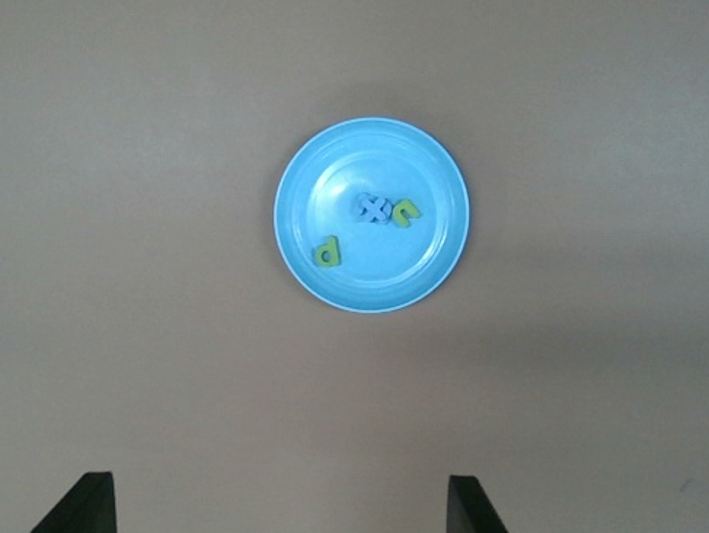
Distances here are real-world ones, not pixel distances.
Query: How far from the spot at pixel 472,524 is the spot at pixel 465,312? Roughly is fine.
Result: About 50 cm.
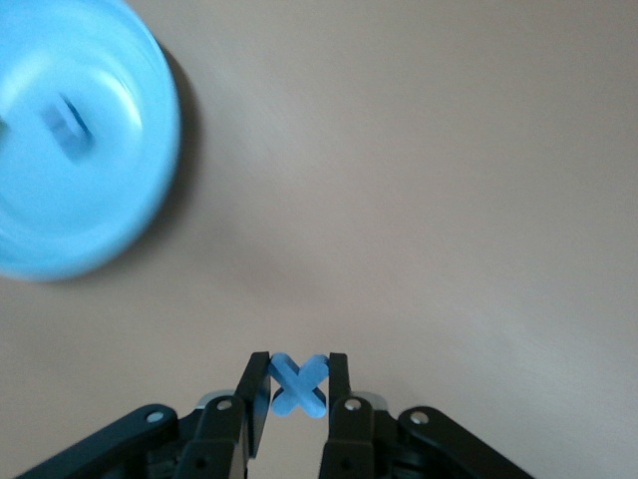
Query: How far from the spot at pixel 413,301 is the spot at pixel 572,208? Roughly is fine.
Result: About 12 cm.
